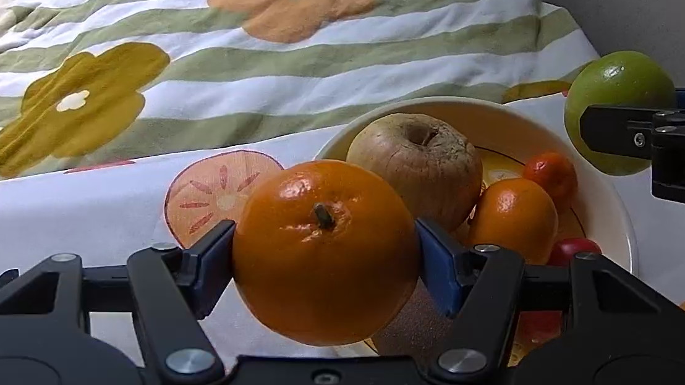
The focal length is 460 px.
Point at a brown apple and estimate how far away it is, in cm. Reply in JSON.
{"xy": [415, 169], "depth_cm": 21.5}
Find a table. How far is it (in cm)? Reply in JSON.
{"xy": [26, 227], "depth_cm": 25.8}
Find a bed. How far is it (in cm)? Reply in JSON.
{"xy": [242, 17], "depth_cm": 73.7}
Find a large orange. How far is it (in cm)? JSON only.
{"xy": [326, 252], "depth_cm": 11.7}
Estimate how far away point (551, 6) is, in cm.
74.5
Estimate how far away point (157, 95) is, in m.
0.59
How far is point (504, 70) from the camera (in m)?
0.65
